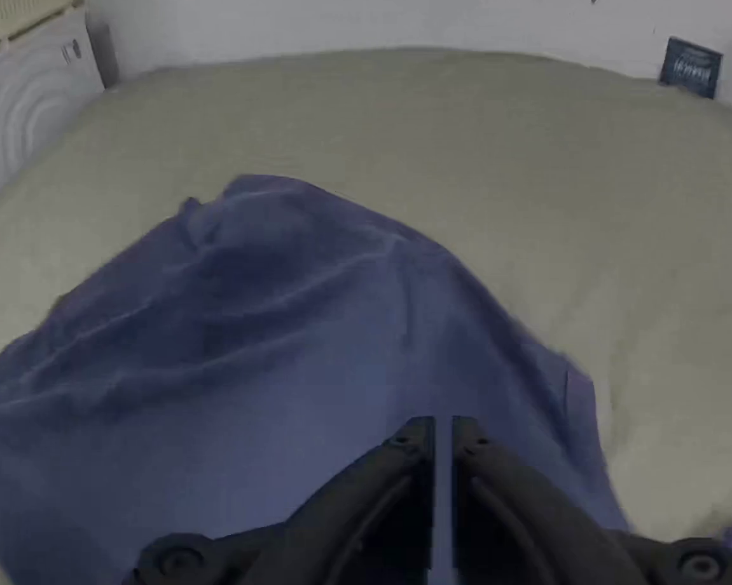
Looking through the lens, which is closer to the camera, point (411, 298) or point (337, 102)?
point (411, 298)

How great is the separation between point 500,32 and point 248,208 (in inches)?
30.80

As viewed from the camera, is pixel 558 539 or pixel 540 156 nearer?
pixel 558 539

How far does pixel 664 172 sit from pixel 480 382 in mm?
345

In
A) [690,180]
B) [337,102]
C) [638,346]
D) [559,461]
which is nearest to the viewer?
[559,461]

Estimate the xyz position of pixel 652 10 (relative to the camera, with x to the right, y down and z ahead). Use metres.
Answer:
(0.632, -0.670, 0.474)

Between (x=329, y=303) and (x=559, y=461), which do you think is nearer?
(x=559, y=461)

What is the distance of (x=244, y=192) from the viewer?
1.037 ft

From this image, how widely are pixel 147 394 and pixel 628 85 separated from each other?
871 mm

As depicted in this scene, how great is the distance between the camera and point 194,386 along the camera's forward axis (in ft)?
0.694

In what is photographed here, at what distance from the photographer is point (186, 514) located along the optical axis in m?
0.164

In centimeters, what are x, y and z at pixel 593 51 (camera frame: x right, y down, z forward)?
(52.3, -59.0, 61.6)

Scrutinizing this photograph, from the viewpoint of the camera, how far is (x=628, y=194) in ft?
0.912

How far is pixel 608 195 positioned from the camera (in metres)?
0.281

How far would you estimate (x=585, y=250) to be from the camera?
0.243 meters

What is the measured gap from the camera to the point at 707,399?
15.2 centimetres

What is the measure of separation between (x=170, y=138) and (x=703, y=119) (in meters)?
0.910

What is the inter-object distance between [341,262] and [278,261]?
0.155 ft

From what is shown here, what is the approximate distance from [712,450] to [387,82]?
0.617m

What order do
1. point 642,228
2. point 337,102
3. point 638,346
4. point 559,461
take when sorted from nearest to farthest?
point 559,461
point 638,346
point 642,228
point 337,102

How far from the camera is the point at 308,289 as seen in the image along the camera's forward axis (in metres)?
0.238

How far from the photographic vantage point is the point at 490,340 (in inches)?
7.92

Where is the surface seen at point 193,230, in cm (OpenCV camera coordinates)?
(-15.1, -5.0, 29.1)
